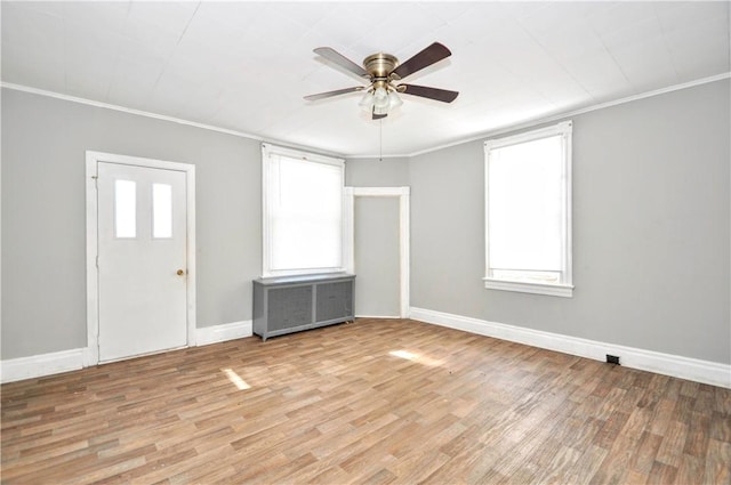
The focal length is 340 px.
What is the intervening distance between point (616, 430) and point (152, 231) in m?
4.59

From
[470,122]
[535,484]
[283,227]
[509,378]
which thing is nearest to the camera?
[535,484]

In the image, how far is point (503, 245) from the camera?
4383 mm

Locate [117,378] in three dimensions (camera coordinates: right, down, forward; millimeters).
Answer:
(-2319, 1269, 3156)

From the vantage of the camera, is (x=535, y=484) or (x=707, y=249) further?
(x=707, y=249)

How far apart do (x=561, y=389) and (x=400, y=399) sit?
56.2 inches

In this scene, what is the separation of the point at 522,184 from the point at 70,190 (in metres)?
4.95

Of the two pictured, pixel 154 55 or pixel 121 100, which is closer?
pixel 154 55

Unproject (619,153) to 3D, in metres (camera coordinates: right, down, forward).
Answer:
(2.61, -0.91, 3.47)

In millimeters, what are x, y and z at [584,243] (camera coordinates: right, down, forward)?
(2401, 13, 3711)

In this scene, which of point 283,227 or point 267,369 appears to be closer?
point 267,369

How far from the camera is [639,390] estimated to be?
2.88m

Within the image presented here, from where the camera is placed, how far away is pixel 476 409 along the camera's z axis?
2.59 meters

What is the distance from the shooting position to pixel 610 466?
1950 mm

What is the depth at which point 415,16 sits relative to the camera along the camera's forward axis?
214 cm

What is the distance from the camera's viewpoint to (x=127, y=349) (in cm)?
364

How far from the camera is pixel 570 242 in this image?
3.79 metres

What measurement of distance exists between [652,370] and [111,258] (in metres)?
5.54

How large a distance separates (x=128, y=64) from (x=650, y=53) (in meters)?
4.09

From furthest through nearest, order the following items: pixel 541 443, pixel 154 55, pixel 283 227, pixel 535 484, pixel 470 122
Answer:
1. pixel 283 227
2. pixel 470 122
3. pixel 154 55
4. pixel 541 443
5. pixel 535 484

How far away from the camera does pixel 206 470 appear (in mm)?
1898

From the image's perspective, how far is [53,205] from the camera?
327 cm

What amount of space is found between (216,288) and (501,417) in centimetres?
349
